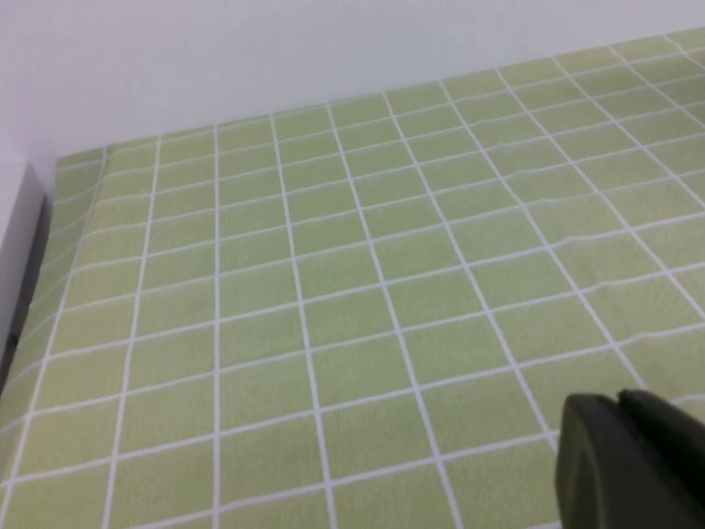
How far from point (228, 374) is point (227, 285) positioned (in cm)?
8.3

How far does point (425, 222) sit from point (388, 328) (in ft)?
0.357

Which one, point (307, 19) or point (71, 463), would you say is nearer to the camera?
point (71, 463)

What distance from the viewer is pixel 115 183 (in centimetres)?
57.5

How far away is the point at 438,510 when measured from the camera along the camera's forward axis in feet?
0.938

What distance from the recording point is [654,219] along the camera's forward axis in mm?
423

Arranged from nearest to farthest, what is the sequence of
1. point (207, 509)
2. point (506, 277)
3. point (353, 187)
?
point (207, 509)
point (506, 277)
point (353, 187)

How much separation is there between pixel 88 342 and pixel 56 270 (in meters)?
0.115

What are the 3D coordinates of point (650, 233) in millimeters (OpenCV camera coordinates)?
(181, -23, 414)

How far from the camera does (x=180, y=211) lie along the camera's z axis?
523mm

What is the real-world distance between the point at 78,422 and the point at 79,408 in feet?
0.035

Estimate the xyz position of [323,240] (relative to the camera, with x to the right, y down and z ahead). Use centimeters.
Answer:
(-2.2, -2.0, 46.1)

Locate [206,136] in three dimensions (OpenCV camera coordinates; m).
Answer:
(-0.137, -0.124, 0.622)

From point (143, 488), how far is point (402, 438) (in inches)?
4.89

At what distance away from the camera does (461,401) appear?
1.083 feet

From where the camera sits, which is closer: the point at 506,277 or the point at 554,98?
the point at 506,277

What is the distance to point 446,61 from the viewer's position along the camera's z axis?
2.063 feet

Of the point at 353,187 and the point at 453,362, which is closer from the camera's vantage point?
the point at 453,362

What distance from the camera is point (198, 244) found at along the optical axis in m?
0.482

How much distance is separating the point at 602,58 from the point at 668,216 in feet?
0.832

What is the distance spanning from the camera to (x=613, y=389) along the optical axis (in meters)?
0.323

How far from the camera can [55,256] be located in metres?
0.523

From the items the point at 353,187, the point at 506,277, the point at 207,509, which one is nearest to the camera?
the point at 207,509
